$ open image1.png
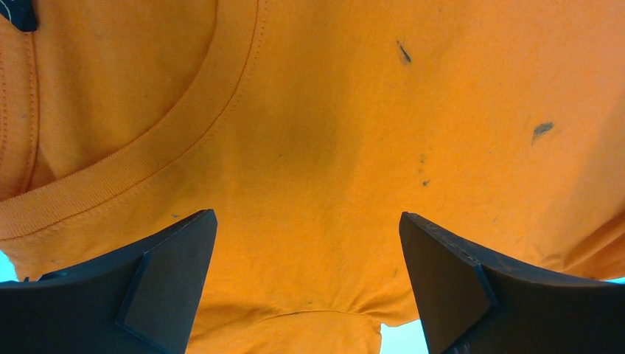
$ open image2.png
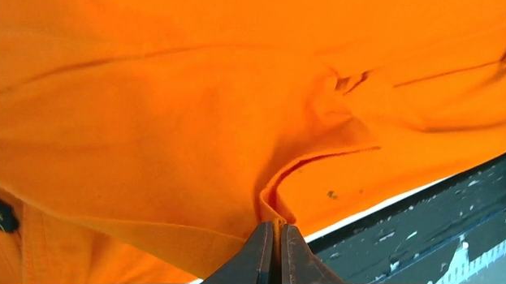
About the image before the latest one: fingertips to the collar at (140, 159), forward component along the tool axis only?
1.7 centimetres
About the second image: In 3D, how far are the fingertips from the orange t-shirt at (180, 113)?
9.9 centimetres
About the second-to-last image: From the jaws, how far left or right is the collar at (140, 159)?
left: 7.5 centimetres
